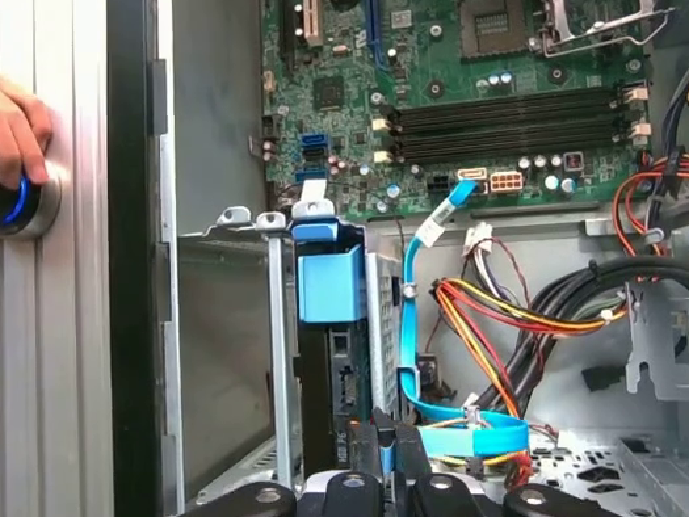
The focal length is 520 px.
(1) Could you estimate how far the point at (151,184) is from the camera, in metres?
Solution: 0.207 m.
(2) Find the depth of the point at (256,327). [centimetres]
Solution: Roughly 34.2 cm.
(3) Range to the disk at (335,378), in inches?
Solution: Maybe 8.0 in.
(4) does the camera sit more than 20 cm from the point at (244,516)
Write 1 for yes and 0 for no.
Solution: 0
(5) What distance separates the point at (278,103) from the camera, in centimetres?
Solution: Approximately 36.0 cm.
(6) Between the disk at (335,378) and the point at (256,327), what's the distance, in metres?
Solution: My estimate is 0.148 m.
